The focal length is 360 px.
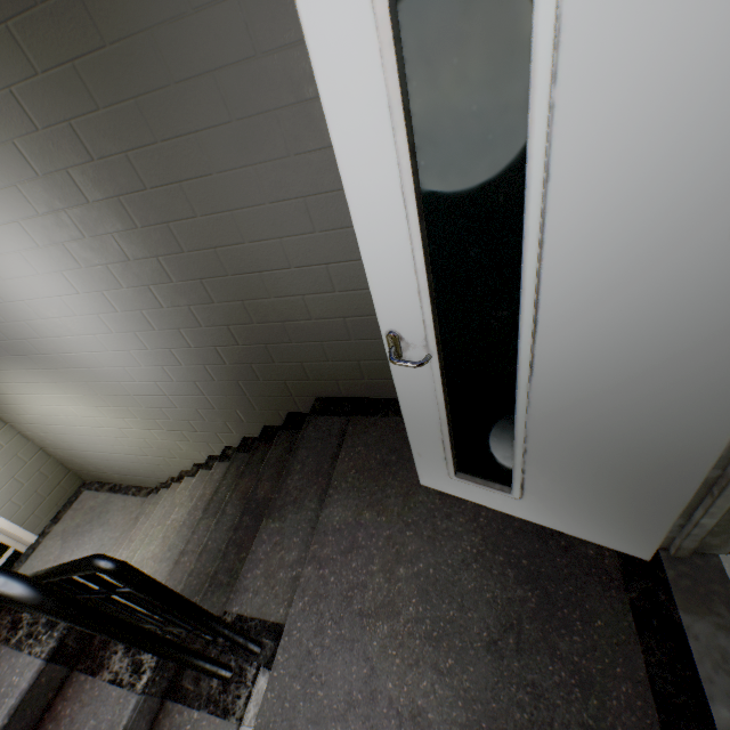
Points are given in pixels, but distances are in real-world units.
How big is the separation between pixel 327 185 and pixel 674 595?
2123 mm

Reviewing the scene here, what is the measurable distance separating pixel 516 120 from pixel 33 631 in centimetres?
214

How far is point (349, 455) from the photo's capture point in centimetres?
219

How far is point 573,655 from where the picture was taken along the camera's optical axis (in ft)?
4.30

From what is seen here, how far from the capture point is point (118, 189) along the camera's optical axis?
1838 mm

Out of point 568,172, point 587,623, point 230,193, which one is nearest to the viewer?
point 568,172

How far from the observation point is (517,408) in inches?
47.5

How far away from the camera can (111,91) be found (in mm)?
1526

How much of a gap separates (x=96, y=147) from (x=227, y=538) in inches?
84.6

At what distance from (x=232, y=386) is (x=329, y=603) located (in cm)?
169

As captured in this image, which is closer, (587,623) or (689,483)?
(689,483)

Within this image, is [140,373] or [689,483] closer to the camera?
[689,483]

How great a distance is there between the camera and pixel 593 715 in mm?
1192

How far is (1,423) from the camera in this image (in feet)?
13.9

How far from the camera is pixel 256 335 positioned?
7.68 ft

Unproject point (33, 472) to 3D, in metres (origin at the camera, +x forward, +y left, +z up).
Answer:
(4.53, 4.11, -1.34)

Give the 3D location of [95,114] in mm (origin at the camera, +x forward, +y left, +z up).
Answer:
(1606, 1187, 1102)

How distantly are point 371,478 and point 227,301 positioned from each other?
52.7 inches

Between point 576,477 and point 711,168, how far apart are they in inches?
40.6

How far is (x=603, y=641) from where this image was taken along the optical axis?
4.32ft

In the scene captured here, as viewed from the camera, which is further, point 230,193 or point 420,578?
point 230,193

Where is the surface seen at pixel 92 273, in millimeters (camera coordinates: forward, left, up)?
(2281, 1700, 574)

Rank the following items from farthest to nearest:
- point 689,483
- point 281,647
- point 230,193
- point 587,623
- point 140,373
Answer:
1. point 140,373
2. point 230,193
3. point 281,647
4. point 587,623
5. point 689,483
